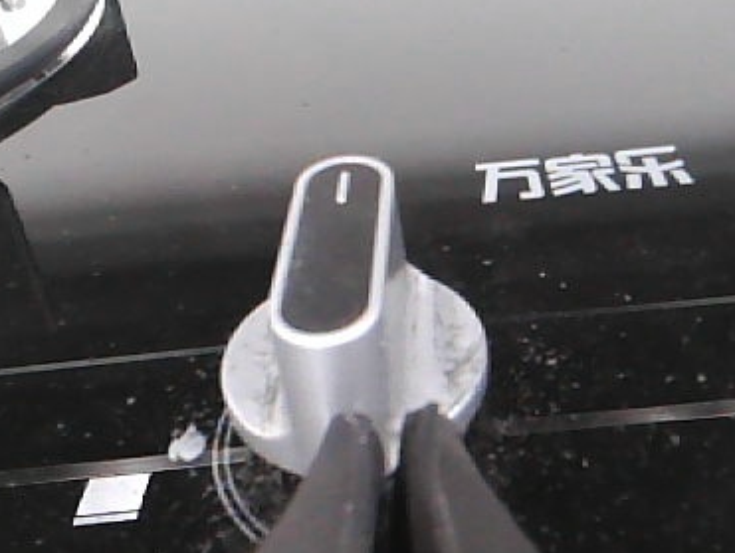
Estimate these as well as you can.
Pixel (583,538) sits 0.15 meters from the camera.
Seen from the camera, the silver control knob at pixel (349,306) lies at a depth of 0.14 meters.
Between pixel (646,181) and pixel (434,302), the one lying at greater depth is pixel (646,181).
